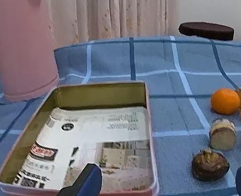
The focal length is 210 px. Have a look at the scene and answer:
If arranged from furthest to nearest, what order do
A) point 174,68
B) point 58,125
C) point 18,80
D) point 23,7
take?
point 174,68, point 18,80, point 23,7, point 58,125

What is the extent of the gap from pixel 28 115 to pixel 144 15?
77.94 inches

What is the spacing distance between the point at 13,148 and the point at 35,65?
0.237 metres

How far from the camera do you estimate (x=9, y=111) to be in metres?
0.371

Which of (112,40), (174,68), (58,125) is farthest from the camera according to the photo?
(112,40)

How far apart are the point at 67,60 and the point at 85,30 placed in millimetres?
997

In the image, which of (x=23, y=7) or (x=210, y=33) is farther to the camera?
(x=210, y=33)

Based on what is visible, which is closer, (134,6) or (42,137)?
(42,137)

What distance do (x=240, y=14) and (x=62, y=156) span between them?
8.909 ft

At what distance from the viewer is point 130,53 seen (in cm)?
50.0

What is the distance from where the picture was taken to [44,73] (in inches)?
16.55

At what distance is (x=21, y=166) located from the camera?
0.215 metres

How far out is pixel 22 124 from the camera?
12.86 inches

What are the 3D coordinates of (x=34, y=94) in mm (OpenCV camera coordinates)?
(-180, -9, 412)

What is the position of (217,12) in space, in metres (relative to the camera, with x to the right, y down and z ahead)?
(1.181, -1.126, 2.325)

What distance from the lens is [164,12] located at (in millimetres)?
2296

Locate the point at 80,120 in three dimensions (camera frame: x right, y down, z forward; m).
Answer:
(-0.063, 0.034, 0.321)

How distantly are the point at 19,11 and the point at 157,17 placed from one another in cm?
212.4

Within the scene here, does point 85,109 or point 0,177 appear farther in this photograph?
point 85,109

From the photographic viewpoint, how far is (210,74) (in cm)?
44.1

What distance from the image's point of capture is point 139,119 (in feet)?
1.007

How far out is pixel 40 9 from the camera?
0.374 meters

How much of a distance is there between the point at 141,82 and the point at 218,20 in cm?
256.8
